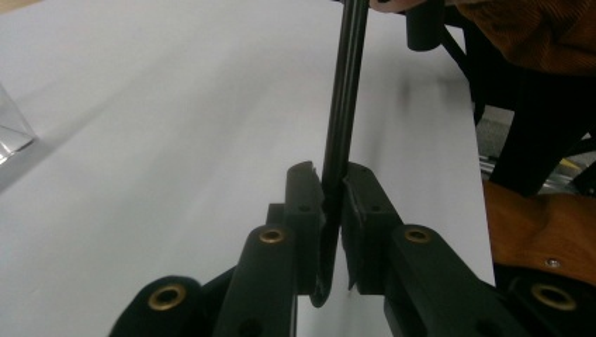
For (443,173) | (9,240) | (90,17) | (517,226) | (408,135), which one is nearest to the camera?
(9,240)

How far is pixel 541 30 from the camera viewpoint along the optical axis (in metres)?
0.261

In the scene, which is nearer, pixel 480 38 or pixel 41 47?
pixel 41 47

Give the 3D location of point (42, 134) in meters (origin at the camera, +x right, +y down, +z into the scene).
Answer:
(-0.180, -0.024, 0.213)

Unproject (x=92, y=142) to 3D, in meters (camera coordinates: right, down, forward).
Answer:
(-0.145, -0.019, 0.213)

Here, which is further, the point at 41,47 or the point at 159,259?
the point at 41,47

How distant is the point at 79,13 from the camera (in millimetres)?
347

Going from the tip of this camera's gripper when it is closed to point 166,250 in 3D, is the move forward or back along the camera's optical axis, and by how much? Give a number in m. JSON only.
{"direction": "forward", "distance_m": 0.052}

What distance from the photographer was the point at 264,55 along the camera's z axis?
329mm

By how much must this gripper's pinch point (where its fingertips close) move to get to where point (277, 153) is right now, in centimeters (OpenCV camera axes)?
(-2.5, -1.9, 11.3)

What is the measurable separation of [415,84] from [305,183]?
269 mm

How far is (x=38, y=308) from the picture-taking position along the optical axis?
0.139 meters

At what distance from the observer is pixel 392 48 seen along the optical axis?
372mm

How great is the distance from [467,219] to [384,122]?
0.346ft

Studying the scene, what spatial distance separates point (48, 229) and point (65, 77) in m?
0.161

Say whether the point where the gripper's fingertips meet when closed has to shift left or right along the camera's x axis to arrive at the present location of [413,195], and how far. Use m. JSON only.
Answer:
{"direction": "right", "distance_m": 0.070}

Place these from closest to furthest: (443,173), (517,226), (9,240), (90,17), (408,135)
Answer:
(9,240) < (443,173) < (408,135) < (517,226) < (90,17)

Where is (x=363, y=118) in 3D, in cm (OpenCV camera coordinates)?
(5.6, -4.4, 26.7)

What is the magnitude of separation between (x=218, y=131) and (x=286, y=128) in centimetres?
5.3

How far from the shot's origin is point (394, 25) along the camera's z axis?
423 millimetres

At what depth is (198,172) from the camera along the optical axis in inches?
8.09

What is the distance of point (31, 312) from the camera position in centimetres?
13.7

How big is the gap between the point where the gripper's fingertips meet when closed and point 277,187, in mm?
94

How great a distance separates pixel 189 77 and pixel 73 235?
170mm

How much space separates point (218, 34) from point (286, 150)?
8.07 inches

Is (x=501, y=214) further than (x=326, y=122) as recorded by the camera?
Yes

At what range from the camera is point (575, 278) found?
0.682 ft
